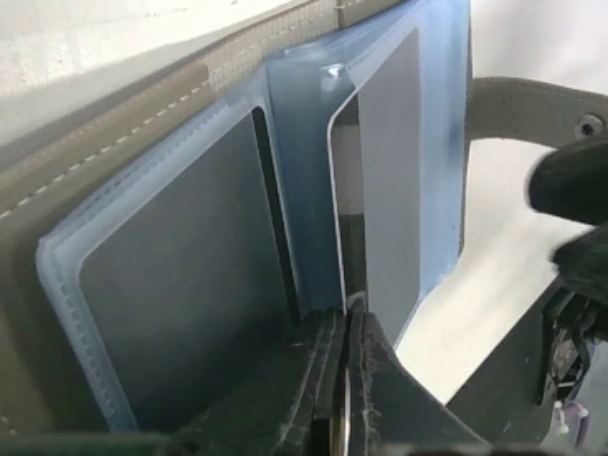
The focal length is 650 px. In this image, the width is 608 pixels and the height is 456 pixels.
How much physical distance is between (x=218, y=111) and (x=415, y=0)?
67 mm

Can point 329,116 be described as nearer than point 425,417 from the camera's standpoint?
No

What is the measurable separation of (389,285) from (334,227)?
0.041 m

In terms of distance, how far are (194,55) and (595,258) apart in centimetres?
8.9

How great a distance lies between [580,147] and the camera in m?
0.149

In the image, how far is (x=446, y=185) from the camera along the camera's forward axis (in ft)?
0.627

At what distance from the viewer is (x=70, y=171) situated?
3.80 inches

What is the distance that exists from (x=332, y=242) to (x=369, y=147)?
0.023 meters

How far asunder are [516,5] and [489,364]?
0.164 m

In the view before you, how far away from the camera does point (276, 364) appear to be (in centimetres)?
10.4

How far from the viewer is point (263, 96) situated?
12.2 centimetres

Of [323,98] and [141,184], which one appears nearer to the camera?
[141,184]

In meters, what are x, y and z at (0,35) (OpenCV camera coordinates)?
(-0.041, -0.026, 0.092)

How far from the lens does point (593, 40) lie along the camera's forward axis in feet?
0.990

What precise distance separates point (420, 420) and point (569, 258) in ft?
0.224

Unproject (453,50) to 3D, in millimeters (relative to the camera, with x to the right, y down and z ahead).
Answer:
(40, -48, 171)

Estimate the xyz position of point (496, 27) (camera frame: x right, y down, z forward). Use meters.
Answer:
(0.064, -0.067, 0.212)

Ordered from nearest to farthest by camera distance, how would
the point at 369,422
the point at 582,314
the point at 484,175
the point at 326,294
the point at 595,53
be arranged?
1. the point at 369,422
2. the point at 326,294
3. the point at 484,175
4. the point at 595,53
5. the point at 582,314

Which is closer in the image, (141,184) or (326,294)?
(141,184)

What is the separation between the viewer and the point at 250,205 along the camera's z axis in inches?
4.80

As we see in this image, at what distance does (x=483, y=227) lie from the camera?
0.821ft

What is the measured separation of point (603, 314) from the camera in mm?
406

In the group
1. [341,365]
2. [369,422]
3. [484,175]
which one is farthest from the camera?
[484,175]
